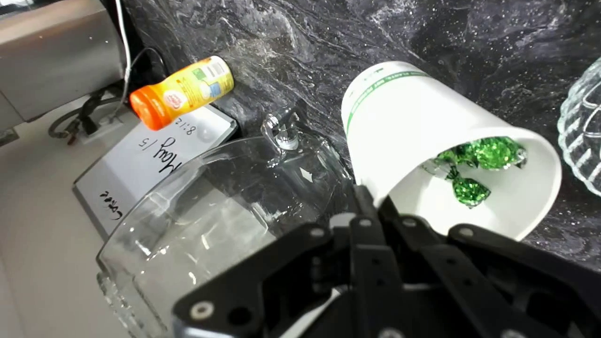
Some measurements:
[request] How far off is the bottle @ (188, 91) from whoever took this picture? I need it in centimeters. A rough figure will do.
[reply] around 60 centimeters
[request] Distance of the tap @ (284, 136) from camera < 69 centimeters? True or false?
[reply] true
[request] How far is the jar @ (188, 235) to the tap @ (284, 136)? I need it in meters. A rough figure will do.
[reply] around 0.18 meters
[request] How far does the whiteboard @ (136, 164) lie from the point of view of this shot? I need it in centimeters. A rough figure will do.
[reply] around 79 centimeters
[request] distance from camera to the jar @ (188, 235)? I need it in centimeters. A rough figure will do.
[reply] around 44 centimeters
